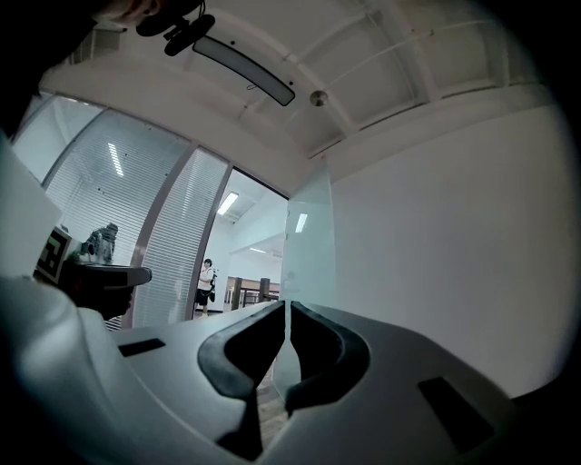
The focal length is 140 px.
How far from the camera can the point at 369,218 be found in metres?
1.265

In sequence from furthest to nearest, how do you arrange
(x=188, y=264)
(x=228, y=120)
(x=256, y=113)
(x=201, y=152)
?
1. (x=256, y=113)
2. (x=228, y=120)
3. (x=201, y=152)
4. (x=188, y=264)

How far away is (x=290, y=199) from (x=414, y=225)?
4.798ft

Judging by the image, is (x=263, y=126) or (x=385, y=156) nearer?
(x=385, y=156)

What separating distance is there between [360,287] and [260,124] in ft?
8.683

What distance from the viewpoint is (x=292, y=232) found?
154.8 centimetres

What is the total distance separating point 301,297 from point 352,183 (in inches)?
56.34

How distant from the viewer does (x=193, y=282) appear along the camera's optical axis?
91.3 cm

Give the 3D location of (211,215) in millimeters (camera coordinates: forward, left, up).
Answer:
(1140, 695, 166)

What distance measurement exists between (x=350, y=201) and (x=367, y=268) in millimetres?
788

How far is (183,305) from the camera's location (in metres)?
0.818

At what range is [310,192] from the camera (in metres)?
1.327

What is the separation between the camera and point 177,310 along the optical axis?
2.544ft

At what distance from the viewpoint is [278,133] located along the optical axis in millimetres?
2130

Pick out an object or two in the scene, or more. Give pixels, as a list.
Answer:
- distant person [207, 282]

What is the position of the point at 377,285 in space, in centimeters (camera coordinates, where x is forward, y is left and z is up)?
(104.2, -78.0, -45.6)

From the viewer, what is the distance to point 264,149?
5.914ft

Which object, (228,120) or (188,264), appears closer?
(188,264)
